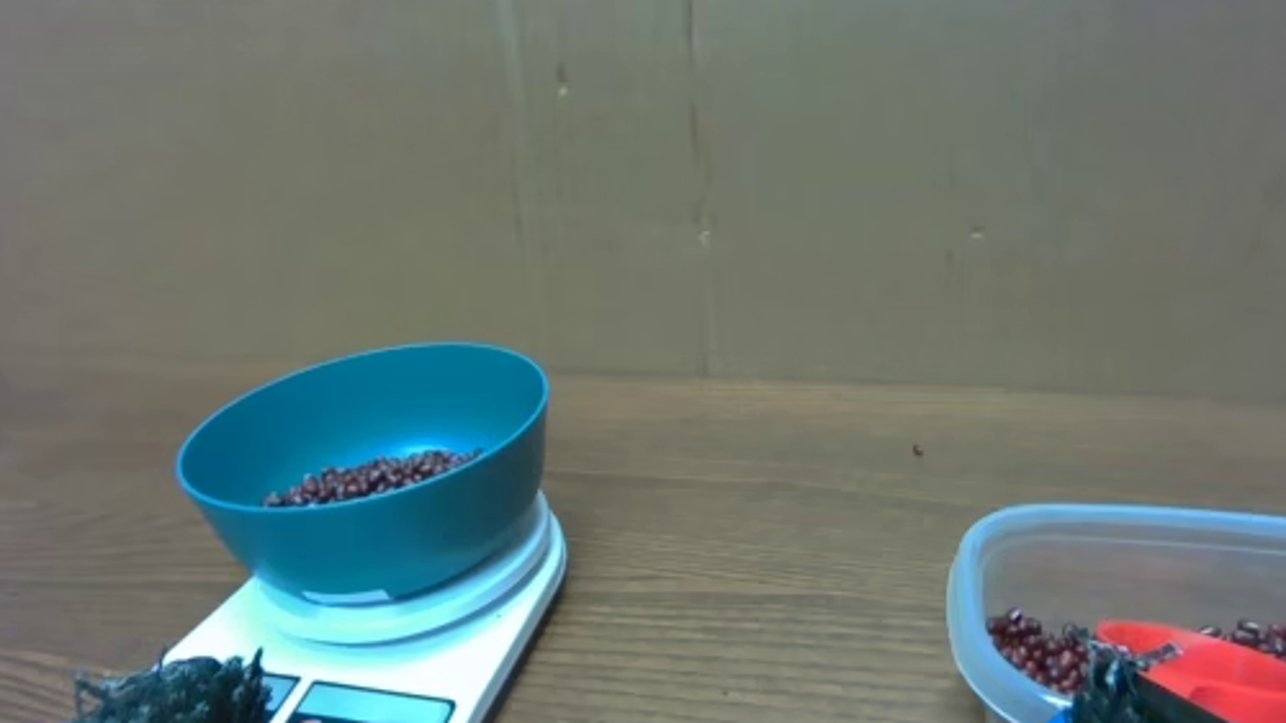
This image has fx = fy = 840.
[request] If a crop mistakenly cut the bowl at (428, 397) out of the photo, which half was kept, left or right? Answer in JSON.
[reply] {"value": "right"}
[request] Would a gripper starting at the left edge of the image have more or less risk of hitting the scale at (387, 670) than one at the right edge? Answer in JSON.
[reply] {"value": "more"}
